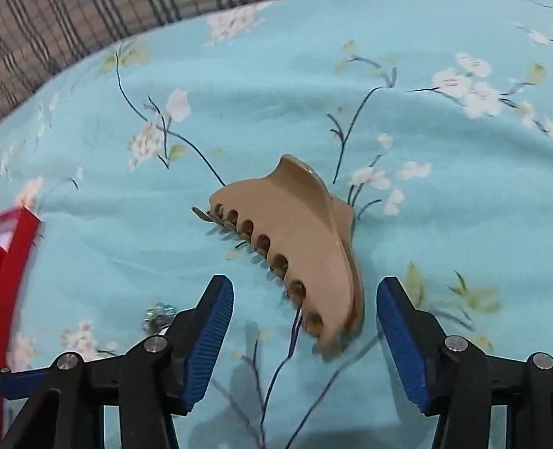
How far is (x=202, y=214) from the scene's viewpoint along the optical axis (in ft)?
0.674

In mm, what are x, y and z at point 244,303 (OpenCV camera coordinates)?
(-17, 42, 164)

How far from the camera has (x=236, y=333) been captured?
0.157 m

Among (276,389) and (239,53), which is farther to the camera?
(239,53)

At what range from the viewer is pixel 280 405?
0.126 m

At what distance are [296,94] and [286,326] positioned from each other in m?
0.147

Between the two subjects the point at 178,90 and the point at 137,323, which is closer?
the point at 137,323

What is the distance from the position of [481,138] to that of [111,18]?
40.9cm

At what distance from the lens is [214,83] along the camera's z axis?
23.7 centimetres

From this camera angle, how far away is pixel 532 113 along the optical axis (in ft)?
0.422

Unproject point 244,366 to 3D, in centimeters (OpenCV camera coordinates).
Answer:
(-1.7, 7.0, 14.6)

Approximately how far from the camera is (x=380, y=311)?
112mm

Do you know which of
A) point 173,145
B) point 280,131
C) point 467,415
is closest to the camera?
point 467,415

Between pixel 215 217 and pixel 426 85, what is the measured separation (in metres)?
0.151

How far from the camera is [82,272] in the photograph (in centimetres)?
21.9

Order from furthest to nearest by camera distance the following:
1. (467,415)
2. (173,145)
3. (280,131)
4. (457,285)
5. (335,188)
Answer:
(173,145)
(280,131)
(335,188)
(457,285)
(467,415)

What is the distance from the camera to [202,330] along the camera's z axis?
0.288 ft

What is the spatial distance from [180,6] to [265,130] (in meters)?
0.221

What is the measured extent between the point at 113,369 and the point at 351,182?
0.140m

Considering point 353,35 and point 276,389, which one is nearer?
point 276,389

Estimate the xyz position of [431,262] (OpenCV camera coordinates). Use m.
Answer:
(0.067, 0.017, 0.127)

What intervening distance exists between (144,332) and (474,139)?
0.225 m

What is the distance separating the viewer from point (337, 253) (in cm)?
12.8
